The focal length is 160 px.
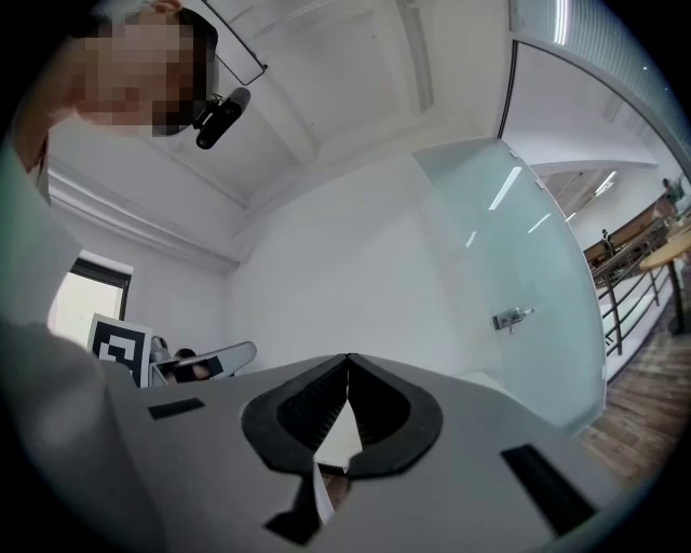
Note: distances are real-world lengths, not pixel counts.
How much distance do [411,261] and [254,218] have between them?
2096 mm

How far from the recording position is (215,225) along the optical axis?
1678mm

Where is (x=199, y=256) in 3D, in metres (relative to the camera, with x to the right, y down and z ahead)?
(-1.549, -0.197, 1.346)

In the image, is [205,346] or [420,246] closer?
[420,246]

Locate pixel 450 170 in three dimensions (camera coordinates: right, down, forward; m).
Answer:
(0.762, -0.783, 0.971)

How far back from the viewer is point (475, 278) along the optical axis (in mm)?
844

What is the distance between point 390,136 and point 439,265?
5.676ft

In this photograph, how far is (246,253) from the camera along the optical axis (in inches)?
65.73

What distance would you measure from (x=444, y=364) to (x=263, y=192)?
2.813m

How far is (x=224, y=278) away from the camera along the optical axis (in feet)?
5.702

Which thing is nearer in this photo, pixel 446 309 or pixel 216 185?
pixel 446 309

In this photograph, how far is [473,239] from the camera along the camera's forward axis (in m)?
0.873

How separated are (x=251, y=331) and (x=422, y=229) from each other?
5.521 feet

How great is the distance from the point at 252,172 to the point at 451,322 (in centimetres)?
282.9

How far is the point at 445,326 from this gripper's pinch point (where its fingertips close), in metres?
0.968

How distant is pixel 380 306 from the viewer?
3.326 feet

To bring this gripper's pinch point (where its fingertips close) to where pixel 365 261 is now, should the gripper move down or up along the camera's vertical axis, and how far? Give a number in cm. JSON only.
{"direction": "up", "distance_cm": 14.7}

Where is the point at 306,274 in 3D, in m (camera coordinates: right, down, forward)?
(-0.336, -0.005, 1.281)

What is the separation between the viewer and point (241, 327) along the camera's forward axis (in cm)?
142.5

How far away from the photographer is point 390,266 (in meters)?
1.057

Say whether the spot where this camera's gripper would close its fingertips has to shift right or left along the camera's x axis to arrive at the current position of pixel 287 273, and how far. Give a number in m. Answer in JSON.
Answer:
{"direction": "left", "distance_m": 0.514}

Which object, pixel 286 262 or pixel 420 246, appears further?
pixel 286 262

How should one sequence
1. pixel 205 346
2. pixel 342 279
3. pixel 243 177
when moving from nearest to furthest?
1. pixel 342 279
2. pixel 205 346
3. pixel 243 177

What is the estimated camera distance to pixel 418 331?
89.6 centimetres

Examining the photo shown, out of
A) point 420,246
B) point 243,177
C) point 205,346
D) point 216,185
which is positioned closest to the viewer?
point 420,246

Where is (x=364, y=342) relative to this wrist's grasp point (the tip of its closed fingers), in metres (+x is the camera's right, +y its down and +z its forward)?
(0.110, 0.375, 0.883)

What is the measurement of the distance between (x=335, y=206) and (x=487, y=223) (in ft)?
3.831
